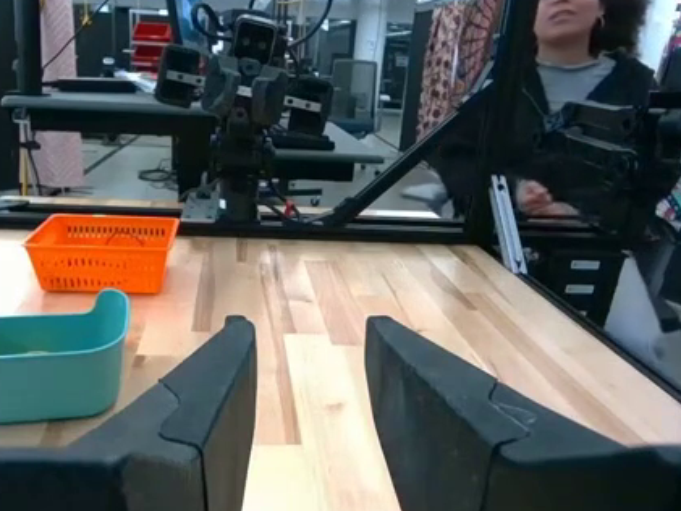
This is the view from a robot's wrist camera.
If I wanted my jaws lined up with the smooth teal basket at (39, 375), how far would I slide sideways? Use a full sentence.
Answer:
Seen from the wrist camera, the smooth teal basket is offset from the fingertips by 6.1 inches to the left.
How far is the smooth teal basket beyond where the jaws currently end, along the gripper axis? Use a full sentence.
Answer:
Along the gripper's pointing direction, the smooth teal basket lies ahead of the fingertips by 7.4 inches.
For pointing straight at the smooth teal basket, is the needed shift up or down in the camera frame? Use a full sentence.
Answer:
Pointing the TCP at the smooth teal basket means moving it in the image down.
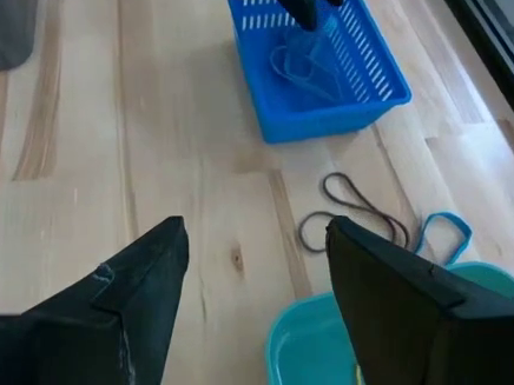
If I wanted my jaws lined up with the teal basket at (308, 347), how far would I slide sideways? Use a full sentence.
Answer:
Seen from the wrist camera, the teal basket at (308, 347) is offset from the fingertips by 1.6 inches to the right.
How far is the blue basket at (297, 114) beyond where the jaws currently end, along the gripper axis? Use a full sentence.
Answer:
Along the gripper's pointing direction, the blue basket at (297, 114) lies ahead of the fingertips by 6.6 inches.
For pointing straight at the teal basket at (308, 347), is the needed shift up or down in the camera frame? Use a full sentence.
Answer:
Pointing the TCP at the teal basket at (308, 347) means moving it in the image down.
